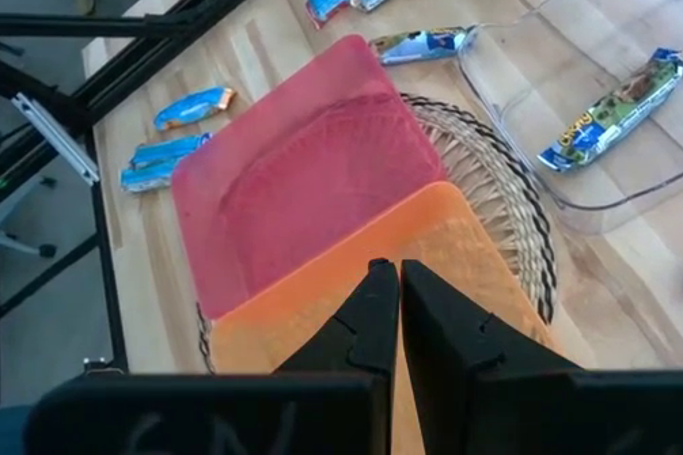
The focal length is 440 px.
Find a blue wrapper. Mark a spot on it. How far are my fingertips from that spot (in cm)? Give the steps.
Where the fingertips would meet: at (406, 283), depth ≈ 10.9 cm
Blue wrapper: at (625, 107), depth ≈ 34.5 cm
Ahead = object depth - fingertip depth = 34.5 - 10.9 = 23.6 cm
Right of the fingertips ≈ 19.5 cm
Down from the fingertips ≈ -9.7 cm
Straight-line distance = sqrt(ahead^2 + right^2 + down^2) = sqrt(23.6^2 + 19.5^2 + (-9.7)^2) = 32.1 cm
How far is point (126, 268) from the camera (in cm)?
56.6
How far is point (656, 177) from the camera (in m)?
0.34
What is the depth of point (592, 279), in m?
0.34
